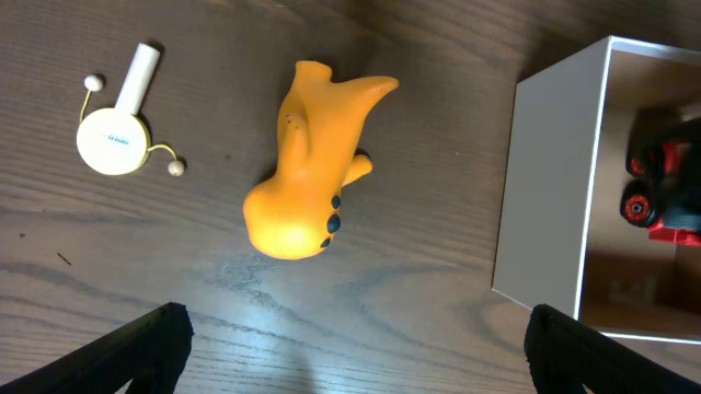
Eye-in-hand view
### Is the right half of the image free of the toy vehicle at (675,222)?
(1) yes
(2) no
2

### For a person facing the camera, which one is on their right, the eye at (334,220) or the toy vehicle?
(1) the eye
(2) the toy vehicle
1

